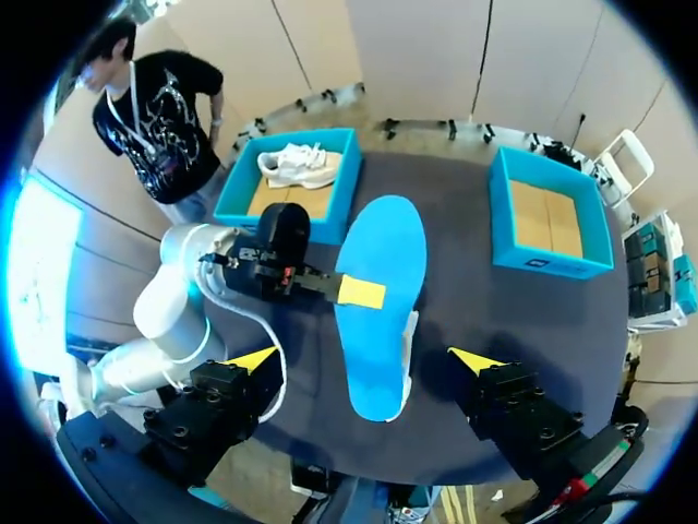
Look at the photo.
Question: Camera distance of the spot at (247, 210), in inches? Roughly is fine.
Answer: 27 in

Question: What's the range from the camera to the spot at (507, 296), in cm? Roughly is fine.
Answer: 51 cm

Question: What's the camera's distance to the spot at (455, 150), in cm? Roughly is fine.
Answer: 153 cm

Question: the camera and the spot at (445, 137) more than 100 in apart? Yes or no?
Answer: no

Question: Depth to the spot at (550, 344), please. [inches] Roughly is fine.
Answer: 18 in

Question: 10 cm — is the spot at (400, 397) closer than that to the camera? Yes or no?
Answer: no

